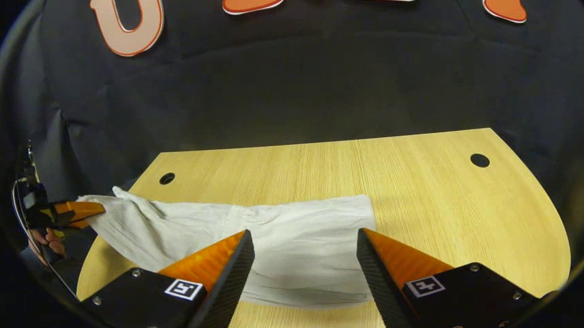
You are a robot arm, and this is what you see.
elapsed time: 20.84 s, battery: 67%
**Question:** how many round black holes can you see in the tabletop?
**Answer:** there are two black holes in the tabletop.

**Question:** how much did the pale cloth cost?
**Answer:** can't tell from the photo

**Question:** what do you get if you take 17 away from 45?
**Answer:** 45 minus 17 is 28.

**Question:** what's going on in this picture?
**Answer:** a gripper with orange fingers is over a light wooden table with a pale cloth on it, while another gripper holds the cloth's left end in front of a dark curtain.

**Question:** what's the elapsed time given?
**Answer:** 20.84 s

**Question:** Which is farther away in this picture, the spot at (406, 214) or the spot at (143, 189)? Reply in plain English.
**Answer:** I'd go with the spot at (143, 189).

